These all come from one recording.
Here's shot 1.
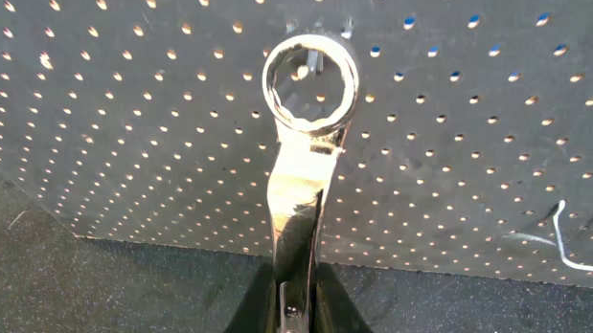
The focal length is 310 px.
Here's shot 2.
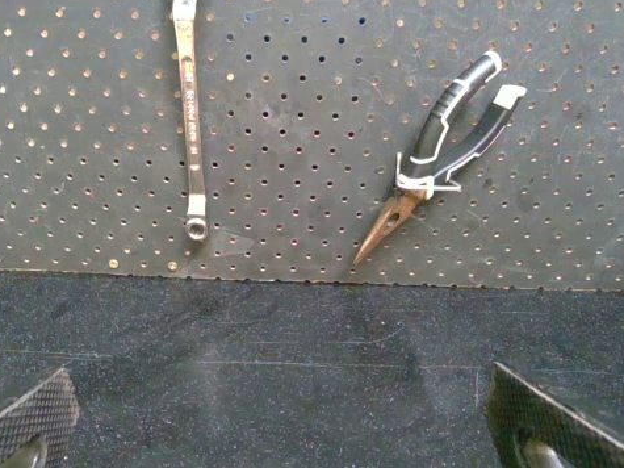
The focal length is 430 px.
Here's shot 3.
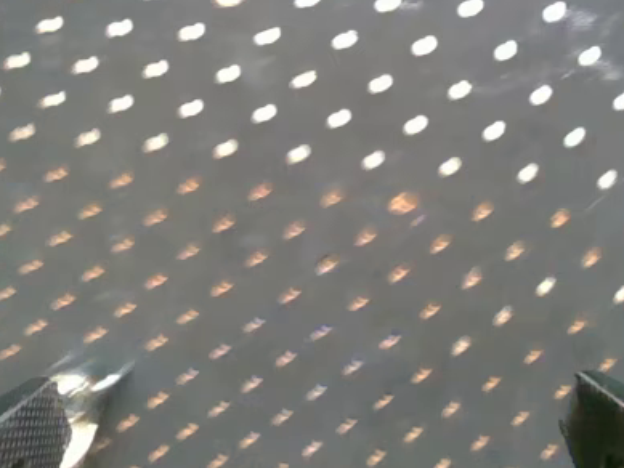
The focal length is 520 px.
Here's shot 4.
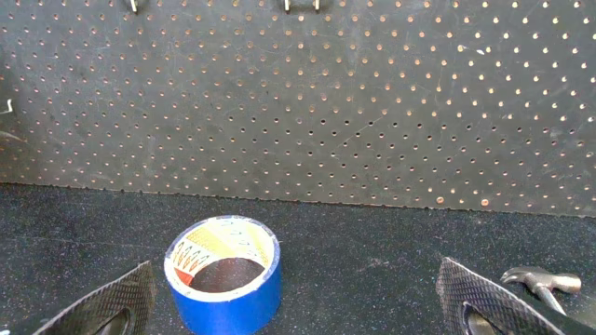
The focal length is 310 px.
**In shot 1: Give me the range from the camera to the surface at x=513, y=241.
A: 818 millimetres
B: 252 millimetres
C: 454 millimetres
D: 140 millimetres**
B: 252 millimetres

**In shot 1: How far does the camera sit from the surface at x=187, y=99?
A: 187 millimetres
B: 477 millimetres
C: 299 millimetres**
A: 187 millimetres

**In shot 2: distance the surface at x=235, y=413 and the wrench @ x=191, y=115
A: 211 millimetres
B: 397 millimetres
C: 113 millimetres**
A: 211 millimetres

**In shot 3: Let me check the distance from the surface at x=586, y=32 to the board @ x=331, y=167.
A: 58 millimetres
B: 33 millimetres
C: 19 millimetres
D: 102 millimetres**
D: 102 millimetres

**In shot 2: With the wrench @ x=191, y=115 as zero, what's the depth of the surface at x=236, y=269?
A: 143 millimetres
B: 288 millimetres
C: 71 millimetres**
C: 71 millimetres

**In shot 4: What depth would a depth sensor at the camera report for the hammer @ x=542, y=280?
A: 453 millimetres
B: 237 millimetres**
B: 237 millimetres

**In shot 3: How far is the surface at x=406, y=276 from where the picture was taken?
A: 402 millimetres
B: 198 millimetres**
B: 198 millimetres

